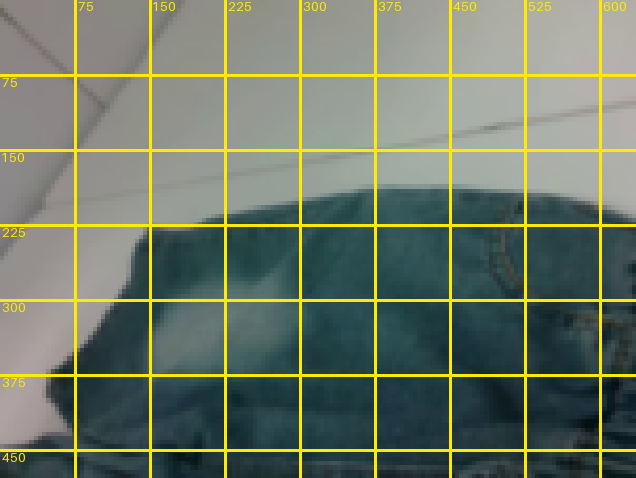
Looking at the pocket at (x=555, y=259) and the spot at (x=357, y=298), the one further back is the spot at (x=357, y=298).
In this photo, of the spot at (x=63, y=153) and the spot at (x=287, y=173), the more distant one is the spot at (x=63, y=153).
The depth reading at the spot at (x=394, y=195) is 38.6 centimeters.
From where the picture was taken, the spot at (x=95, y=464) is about 40.1 centimeters away.
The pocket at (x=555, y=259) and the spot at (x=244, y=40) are 60.4 centimeters apart.
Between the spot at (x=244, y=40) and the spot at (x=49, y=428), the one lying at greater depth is the spot at (x=244, y=40).
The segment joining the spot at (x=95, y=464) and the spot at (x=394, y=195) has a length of 26.4 centimeters.
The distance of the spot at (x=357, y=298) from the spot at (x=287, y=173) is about 19.4 centimeters.
